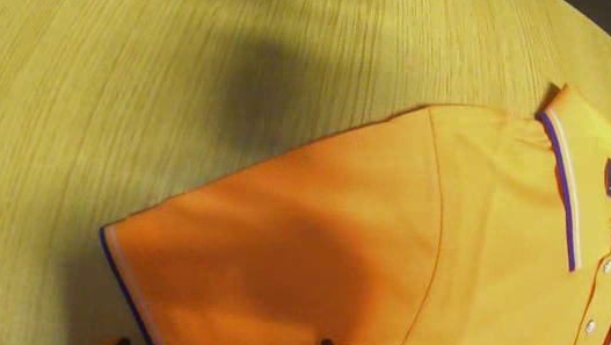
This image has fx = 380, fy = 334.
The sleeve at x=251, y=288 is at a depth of 5.5 in.
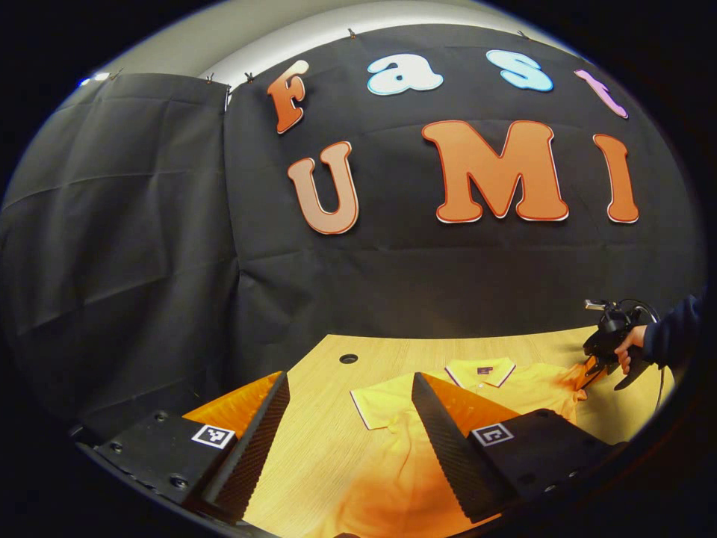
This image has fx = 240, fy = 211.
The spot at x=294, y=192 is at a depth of 27.5 in.
